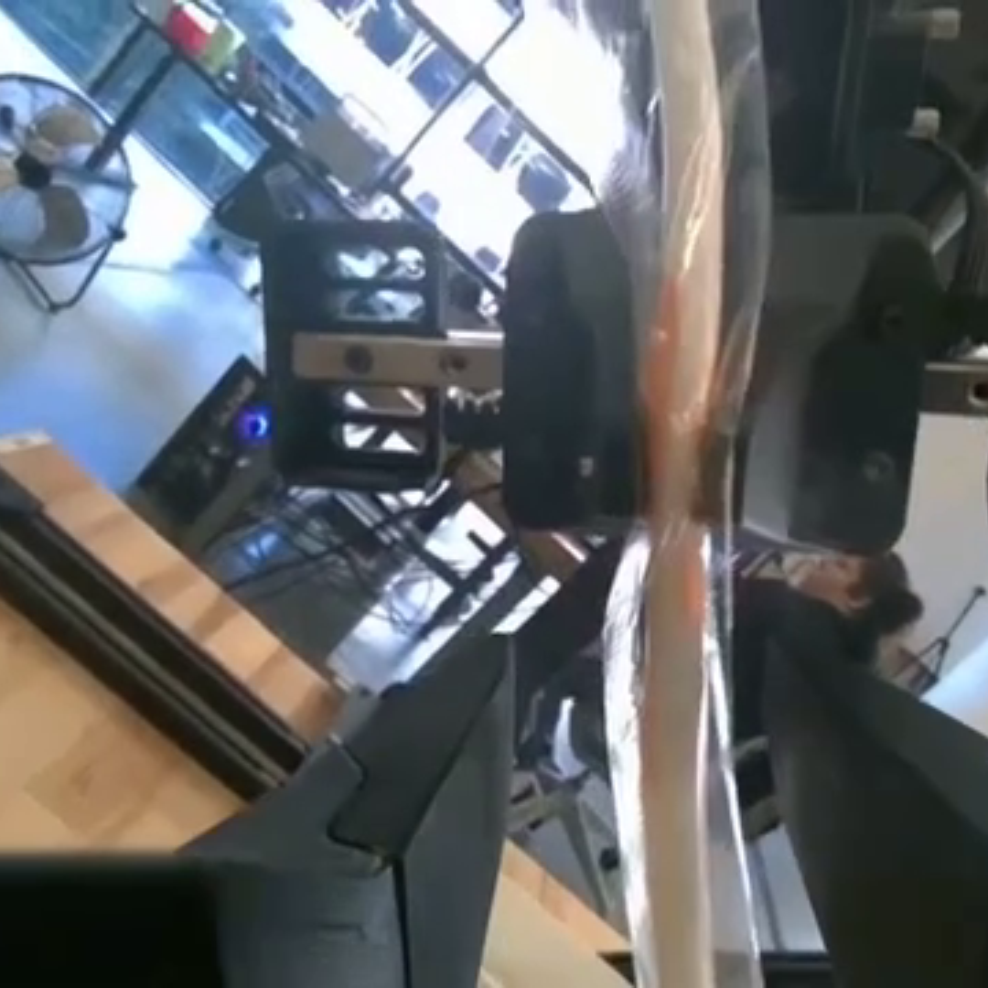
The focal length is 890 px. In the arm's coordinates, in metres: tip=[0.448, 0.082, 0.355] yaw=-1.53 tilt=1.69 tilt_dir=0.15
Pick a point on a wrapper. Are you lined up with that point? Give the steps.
Wrapper: pixel (679, 827)
Spot straight below the gripper: (647, 666)
Offset right in the image ~ 0.016 m
Offset up in the image ~ -0.005 m
Image right, in the arm's axes = (cos(yaw), sin(yaw)) = (cos(-1.53), sin(-1.53)) = (0.041, -0.999)
Image up, in the arm's axes = (-sin(yaw), cos(yaw)) = (0.999, 0.041)
Move = offset right * image right + offset up * image up = 0.016 * (0.041, -0.999) + (-0.005) * (0.999, 0.041) = (-0.004, -0.016) m
New position = tip + move = (0.448, 0.082) + (-0.004, -0.016) = (0.444, 0.066) m
Distance to move = sqrt((-0.004)**2 + (-0.016)**2) = 0.016 m
Lined up (within 0.02 m)? 0.016 < 0.02, so yes
